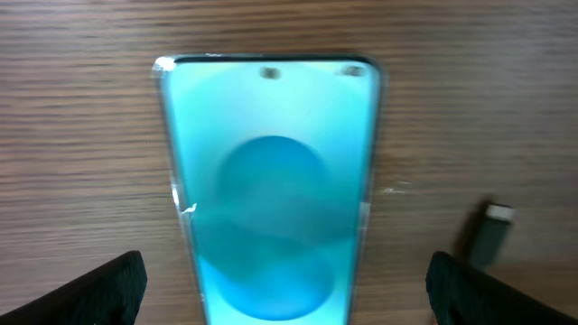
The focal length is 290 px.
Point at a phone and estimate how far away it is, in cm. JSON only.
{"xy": [272, 114], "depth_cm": 9.8}
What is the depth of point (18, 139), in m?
0.106
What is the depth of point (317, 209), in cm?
11.4
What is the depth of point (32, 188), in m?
0.115
